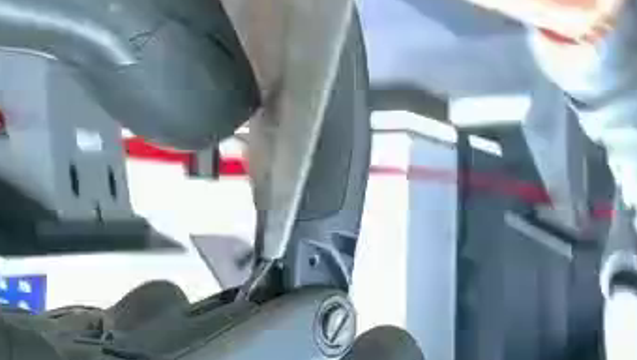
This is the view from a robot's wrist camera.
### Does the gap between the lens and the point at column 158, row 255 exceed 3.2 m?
No.

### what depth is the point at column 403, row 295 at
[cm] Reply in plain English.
In camera coordinates, the point at column 403, row 295 has a depth of 533.0 cm.

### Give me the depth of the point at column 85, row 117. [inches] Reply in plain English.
The point at column 85, row 117 lies at roughly 48.5 in from the camera.

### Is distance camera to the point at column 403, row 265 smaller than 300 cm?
No.

